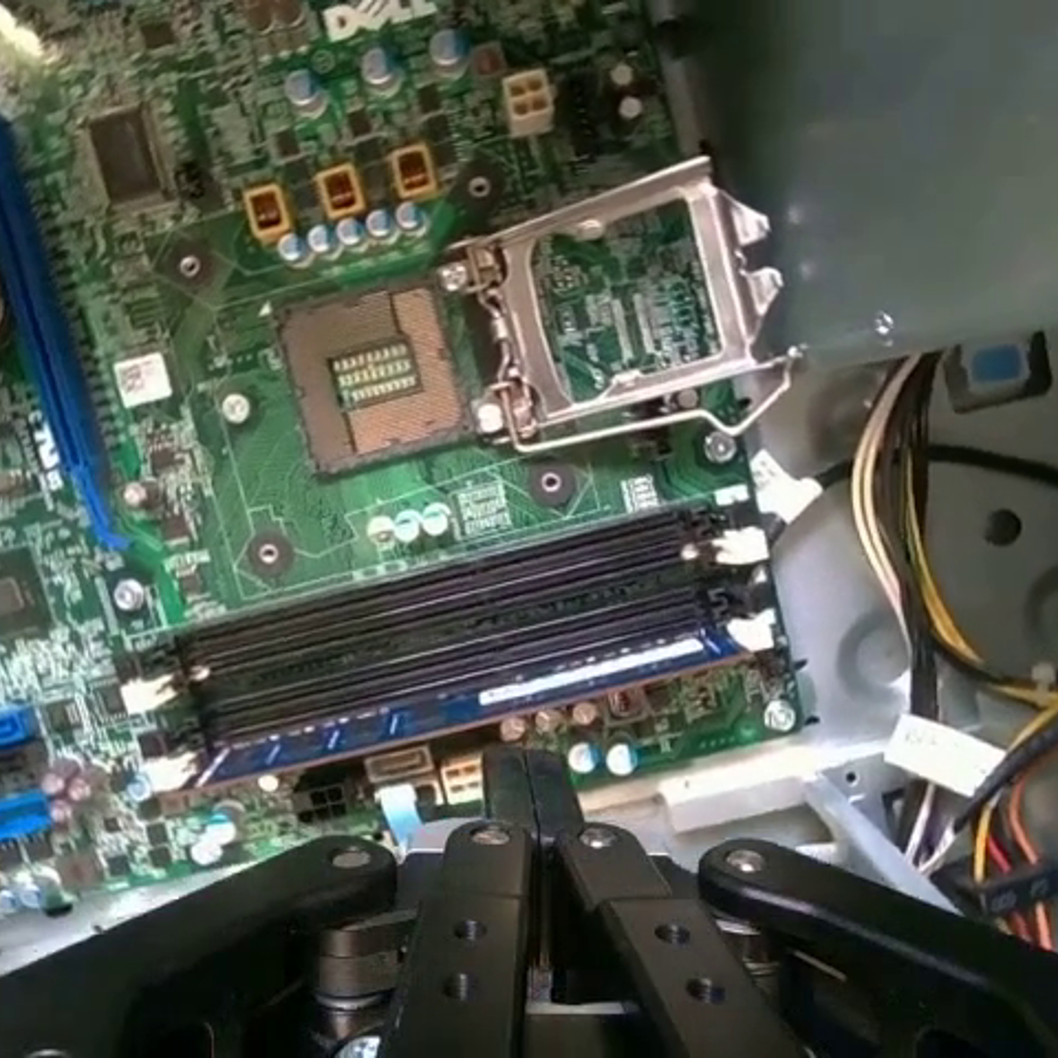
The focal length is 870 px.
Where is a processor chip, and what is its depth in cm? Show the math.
Location: (364, 353)
Edge pixels: (351, 295), (393, 457)
Size in the image = sqrt((393 - 351)**2 + (457 - 295)**2) = 167 px
Actual size ~ 4.1 cm
Distance = focal length * actual size / size in the image = 870 * 4.1 / 167 = 21.4 cm
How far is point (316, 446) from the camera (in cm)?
22.0
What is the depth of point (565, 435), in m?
0.219
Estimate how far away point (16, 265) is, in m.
0.210
